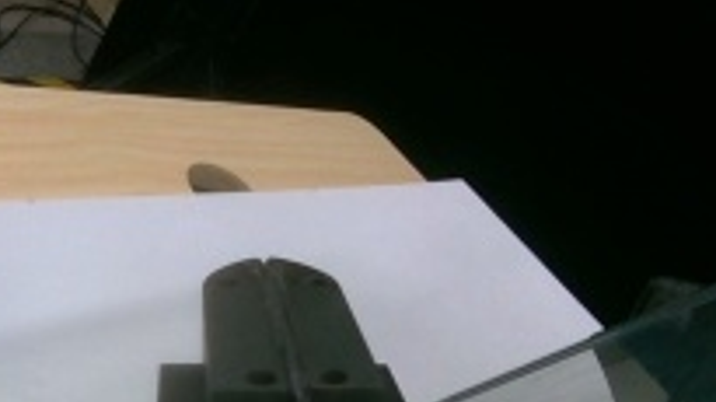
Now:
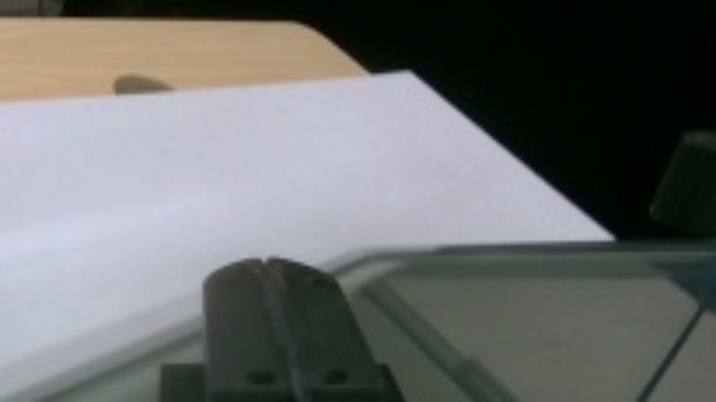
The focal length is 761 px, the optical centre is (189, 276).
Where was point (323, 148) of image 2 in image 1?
[384, 263]
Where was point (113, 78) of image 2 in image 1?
[186, 168]
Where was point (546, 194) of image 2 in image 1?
[587, 324]
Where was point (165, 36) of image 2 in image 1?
[232, 121]
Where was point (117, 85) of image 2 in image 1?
[192, 179]
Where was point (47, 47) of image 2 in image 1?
[122, 126]
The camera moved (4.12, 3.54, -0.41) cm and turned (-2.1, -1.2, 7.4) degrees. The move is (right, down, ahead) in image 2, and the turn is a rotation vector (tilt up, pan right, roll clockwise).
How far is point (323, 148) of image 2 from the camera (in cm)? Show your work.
Same point in image 1: (384, 263)
Lens distortion: small
Corrected for the turn = (384, 263) rotated by (2.1, 1.2, -7.4) degrees = (396, 209)
Disparity in x = 396 - 323 = 73 px
Pixels from centre = 396 - 189 = 207 px
Depth = (focal length · move right - pixels from centre · move ahead) / disparity = (761 · 4.12 - 207 · (-0.41)) / 73 = (3135.32 - (-84.87)) / 73 = 3220.19 / 73 = 44.1 cm
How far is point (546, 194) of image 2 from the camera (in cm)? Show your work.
Same point in image 1: (587, 324)
Lens distortion: small
Corrected for the turn = (587, 324) rotated by (2.1, 1.2, -7.4) degrees = (608, 243)
Disparity in x = 608 - 546 = 62 px
Pixels from centre = 608 - 189 = 419 px
Depth = (focal length · move right - pixels from centre · move ahead) / disparity = (761 · 4.12 - 419 · (-0.41)) / 62 = (3135.32 - (-171.79)) / 62 = 3307.11 / 62 = 53.3 cm
